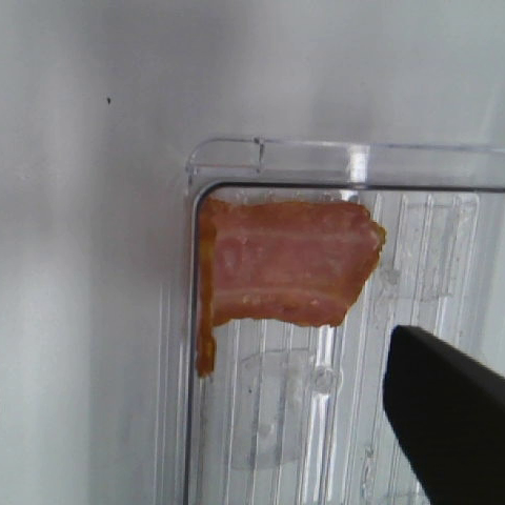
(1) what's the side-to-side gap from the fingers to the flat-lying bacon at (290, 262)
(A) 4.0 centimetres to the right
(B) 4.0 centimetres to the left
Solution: (A)
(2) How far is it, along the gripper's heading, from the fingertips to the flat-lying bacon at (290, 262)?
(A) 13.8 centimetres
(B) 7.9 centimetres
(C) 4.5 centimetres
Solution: (B)
